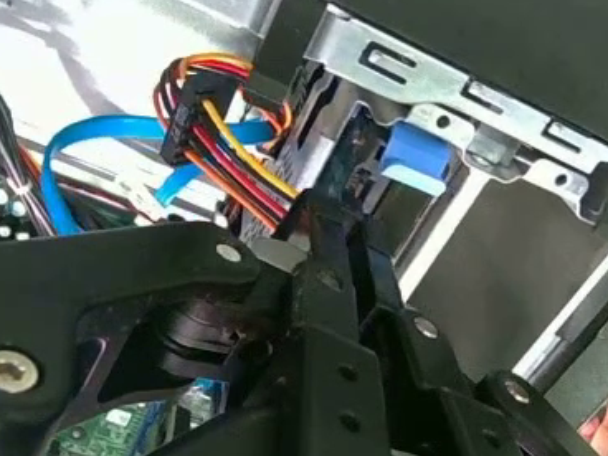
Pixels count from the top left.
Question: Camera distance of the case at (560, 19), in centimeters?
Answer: About 13.7 cm

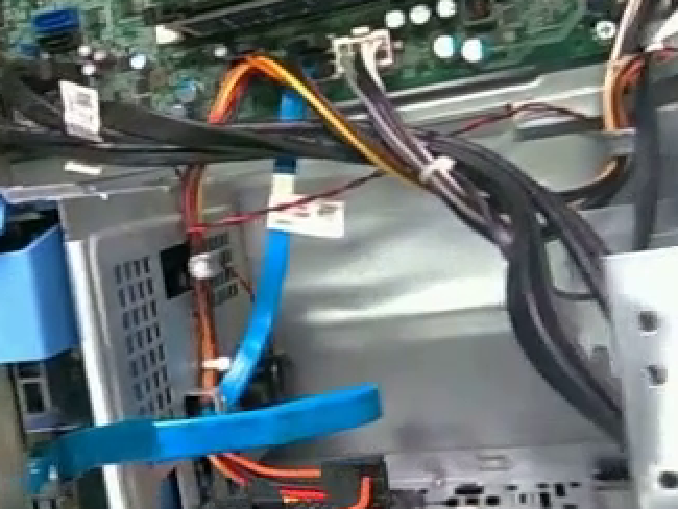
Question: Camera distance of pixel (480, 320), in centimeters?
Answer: About 32.9 cm

